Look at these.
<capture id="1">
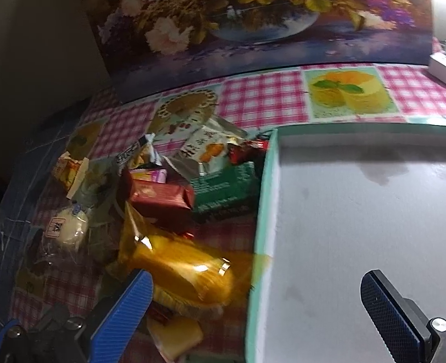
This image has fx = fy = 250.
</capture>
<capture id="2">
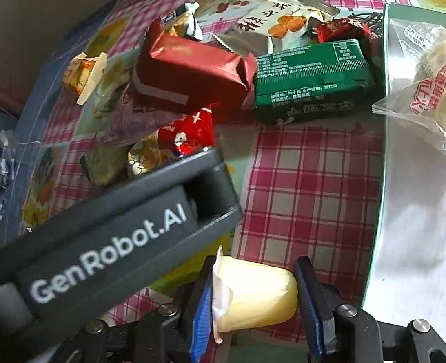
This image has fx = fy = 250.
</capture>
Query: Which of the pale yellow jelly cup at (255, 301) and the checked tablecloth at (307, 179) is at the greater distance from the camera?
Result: the checked tablecloth
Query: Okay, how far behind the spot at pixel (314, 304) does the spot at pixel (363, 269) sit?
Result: 3.1cm
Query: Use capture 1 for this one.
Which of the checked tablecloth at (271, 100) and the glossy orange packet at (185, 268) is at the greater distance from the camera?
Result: the checked tablecloth
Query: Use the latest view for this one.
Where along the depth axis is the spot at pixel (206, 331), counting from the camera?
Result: 8.0cm
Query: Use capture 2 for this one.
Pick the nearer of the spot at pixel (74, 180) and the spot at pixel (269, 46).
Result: the spot at pixel (269, 46)
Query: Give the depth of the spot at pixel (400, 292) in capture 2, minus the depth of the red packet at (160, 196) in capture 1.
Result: -12.3cm
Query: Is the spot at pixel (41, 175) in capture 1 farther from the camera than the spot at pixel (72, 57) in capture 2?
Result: yep
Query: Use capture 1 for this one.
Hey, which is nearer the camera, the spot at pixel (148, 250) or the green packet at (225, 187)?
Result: the spot at pixel (148, 250)
